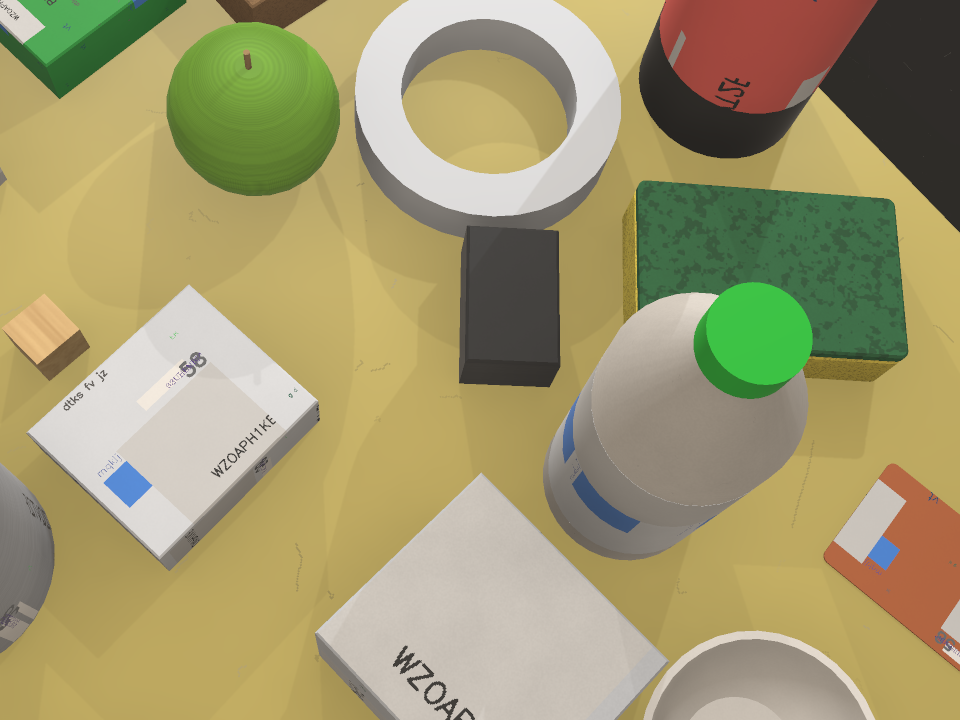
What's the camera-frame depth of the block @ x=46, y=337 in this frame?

46.9 centimeters

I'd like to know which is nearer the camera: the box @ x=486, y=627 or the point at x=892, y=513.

the box @ x=486, y=627

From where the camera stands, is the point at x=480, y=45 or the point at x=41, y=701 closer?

the point at x=41, y=701

